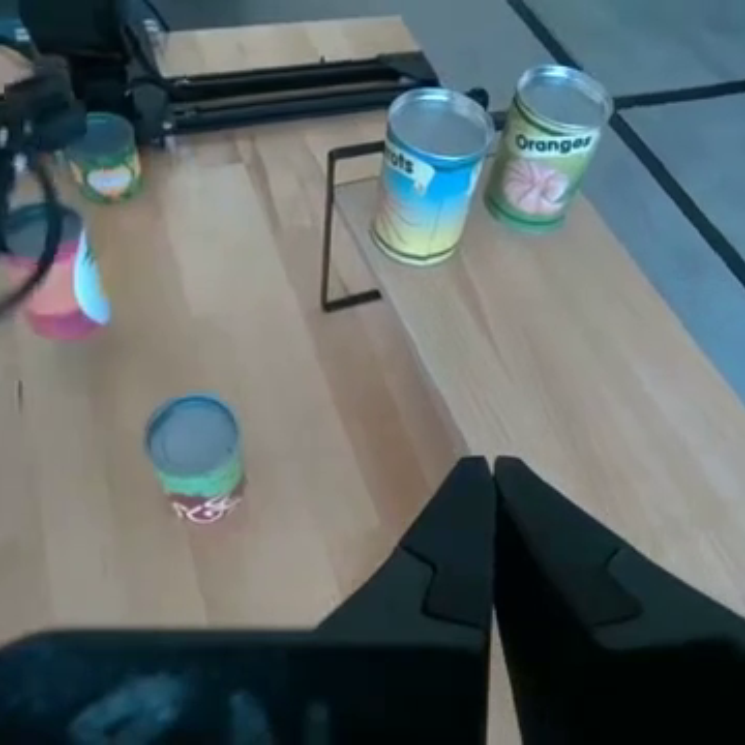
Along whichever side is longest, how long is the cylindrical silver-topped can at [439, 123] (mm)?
117
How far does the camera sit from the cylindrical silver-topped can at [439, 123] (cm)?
42.3
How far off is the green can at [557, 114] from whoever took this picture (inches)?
18.6
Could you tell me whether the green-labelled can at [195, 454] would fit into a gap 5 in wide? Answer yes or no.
yes
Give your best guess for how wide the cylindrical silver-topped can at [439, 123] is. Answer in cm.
6.2
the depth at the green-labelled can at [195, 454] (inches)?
17.6
